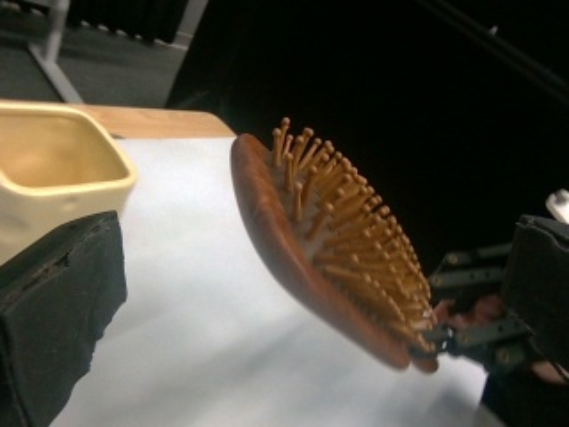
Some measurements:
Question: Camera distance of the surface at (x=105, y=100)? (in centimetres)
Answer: The surface at (x=105, y=100) sits about 167.5 cm away.

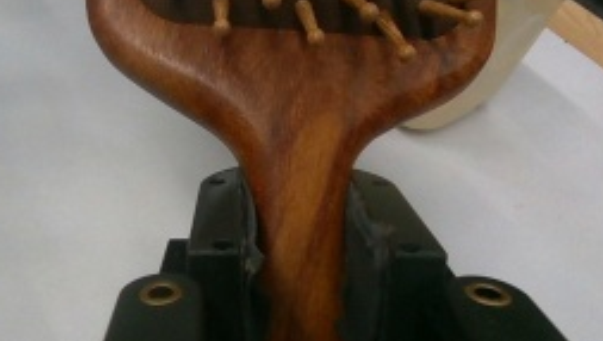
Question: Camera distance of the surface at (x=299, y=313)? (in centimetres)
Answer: The surface at (x=299, y=313) sits about 8.3 cm away.

